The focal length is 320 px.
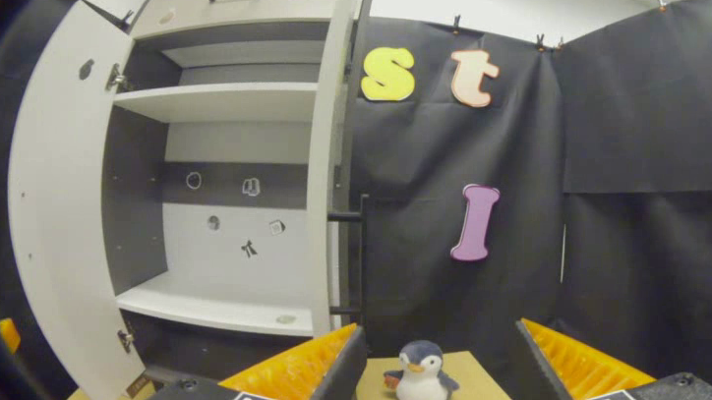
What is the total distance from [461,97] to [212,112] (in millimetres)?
806

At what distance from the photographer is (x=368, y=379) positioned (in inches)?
31.64

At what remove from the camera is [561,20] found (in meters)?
0.98

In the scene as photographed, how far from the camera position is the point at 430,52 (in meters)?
1.00

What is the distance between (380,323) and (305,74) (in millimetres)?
911

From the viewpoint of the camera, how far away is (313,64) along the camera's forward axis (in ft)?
2.41

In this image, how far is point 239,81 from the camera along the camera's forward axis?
0.72 m

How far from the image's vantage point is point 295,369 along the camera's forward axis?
0.11 m

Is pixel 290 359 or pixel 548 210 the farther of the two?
pixel 548 210

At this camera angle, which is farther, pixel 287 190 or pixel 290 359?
pixel 287 190

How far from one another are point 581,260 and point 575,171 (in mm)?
375

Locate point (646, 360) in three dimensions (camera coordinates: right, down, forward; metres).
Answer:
(0.879, 0.604, 0.542)

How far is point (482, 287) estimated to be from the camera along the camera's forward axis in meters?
1.01

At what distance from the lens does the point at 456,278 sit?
1.01 metres

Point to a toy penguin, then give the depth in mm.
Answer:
(419, 379), 628 mm

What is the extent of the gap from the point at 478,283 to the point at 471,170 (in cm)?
45.5

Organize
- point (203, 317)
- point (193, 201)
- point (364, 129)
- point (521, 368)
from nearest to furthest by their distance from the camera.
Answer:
point (521, 368)
point (203, 317)
point (193, 201)
point (364, 129)

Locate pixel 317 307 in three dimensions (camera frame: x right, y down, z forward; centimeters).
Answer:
(-3.6, 10.0, 24.8)
